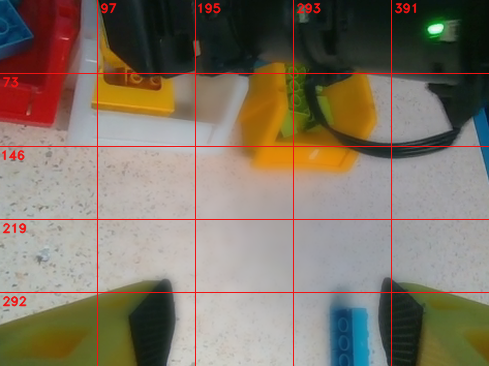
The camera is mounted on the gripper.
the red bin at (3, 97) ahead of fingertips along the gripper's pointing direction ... 0.165 m.
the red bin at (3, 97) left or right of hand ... Left.
